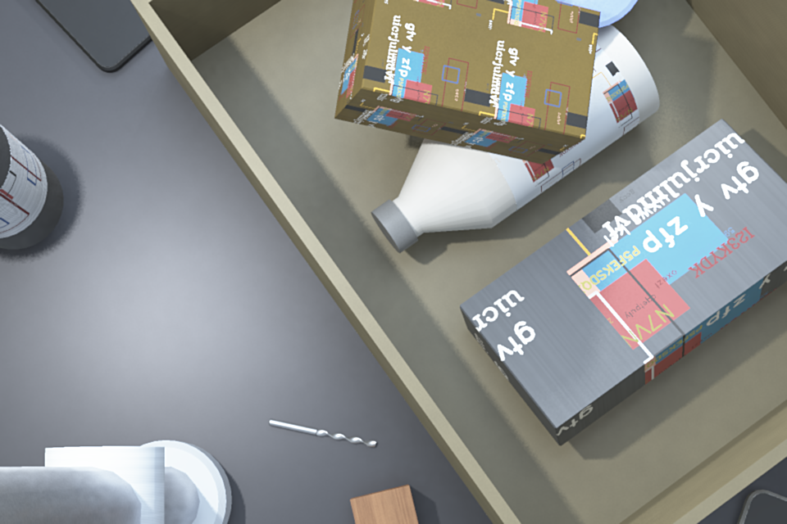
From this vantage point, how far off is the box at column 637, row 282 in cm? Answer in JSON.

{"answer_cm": 75.2}

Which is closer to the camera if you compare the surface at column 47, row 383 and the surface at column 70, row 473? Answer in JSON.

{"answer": "surface at column 70, row 473"}

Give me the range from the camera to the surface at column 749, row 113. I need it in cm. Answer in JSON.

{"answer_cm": 82.1}

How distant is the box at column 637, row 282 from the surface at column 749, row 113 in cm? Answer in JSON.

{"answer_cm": 15.1}

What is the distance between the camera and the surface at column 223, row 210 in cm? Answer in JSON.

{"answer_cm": 81.3}

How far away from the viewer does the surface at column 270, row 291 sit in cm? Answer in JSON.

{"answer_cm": 80.5}

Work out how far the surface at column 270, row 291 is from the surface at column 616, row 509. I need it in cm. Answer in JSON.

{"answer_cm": 24.8}

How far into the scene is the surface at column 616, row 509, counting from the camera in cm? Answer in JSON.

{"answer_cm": 78.3}

